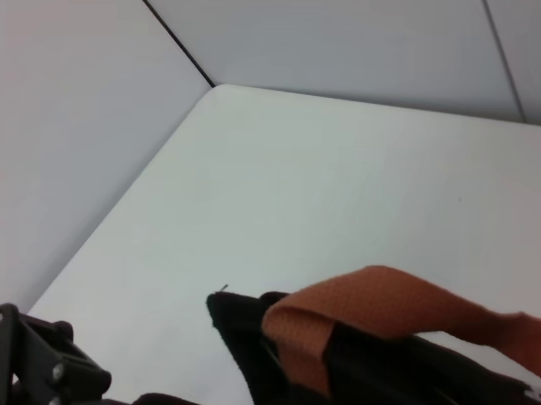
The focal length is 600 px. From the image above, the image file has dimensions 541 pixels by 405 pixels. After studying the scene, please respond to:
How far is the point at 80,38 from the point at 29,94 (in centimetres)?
8.4

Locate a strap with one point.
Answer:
(388,298)

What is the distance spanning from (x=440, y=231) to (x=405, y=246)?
2.9cm

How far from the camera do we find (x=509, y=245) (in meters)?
0.42

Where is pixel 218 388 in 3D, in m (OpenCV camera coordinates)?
(-0.042, 0.148, 0.476)

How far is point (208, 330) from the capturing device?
519 millimetres

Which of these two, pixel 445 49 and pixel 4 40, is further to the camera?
pixel 4 40

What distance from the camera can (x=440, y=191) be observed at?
0.48 m

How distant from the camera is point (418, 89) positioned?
1.763ft

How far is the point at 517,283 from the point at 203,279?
11.05 inches

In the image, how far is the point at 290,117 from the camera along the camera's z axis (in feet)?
2.13

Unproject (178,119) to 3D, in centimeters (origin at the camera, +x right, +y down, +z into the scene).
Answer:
(-11.8, -10.7, 76.6)

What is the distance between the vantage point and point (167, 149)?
0.74m

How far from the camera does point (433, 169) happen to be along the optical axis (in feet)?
1.64

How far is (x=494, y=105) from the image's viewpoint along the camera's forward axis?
49.6cm

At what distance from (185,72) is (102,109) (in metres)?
0.12

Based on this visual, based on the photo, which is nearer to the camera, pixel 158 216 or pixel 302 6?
pixel 302 6

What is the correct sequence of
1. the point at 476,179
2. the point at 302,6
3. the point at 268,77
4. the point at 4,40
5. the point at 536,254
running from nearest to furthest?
the point at 536,254
the point at 476,179
the point at 302,6
the point at 4,40
the point at 268,77
